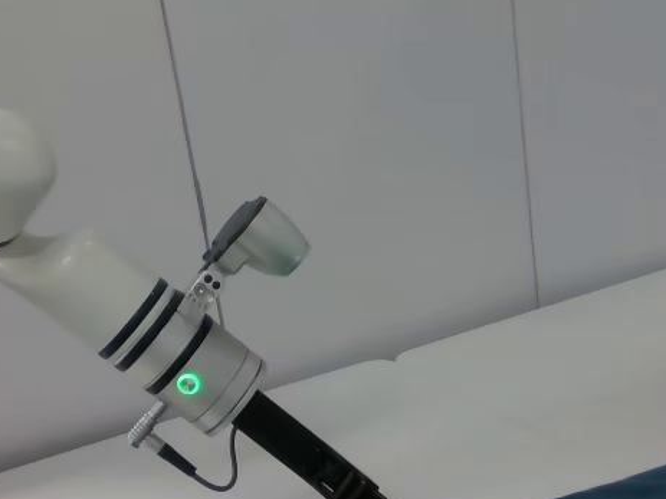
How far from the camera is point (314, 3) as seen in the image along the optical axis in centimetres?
81.9

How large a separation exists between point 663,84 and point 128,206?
0.614 m

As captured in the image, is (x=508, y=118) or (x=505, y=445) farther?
(x=508, y=118)

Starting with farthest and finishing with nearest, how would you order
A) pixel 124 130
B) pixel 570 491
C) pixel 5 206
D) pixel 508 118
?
pixel 508 118, pixel 124 130, pixel 570 491, pixel 5 206

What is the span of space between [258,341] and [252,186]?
0.162 metres

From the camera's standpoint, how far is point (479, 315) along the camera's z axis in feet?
3.246

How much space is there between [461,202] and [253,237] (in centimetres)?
44.2

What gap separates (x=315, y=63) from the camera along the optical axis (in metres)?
0.833

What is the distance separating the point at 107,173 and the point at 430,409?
363 millimetres

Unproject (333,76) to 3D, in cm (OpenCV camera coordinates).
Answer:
(0.0, -16.6, 84.3)

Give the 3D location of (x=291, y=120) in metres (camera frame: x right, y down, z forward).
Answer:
(-0.040, -0.124, 0.837)

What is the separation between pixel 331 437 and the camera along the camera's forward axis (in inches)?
30.09

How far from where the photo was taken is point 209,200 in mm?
824

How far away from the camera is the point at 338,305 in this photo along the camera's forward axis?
911 millimetres

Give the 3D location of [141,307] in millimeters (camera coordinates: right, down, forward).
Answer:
(-111, 33, 499)

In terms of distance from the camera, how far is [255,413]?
53.0 cm

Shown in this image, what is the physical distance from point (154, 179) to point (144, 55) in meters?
0.110

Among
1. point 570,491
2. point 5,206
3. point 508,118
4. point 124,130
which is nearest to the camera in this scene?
point 5,206

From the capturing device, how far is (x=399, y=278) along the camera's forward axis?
0.932 metres

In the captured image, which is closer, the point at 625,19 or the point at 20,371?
the point at 20,371

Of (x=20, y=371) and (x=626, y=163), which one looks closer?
(x=20, y=371)

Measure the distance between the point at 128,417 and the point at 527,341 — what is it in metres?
0.420

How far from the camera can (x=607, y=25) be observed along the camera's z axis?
0.955 m
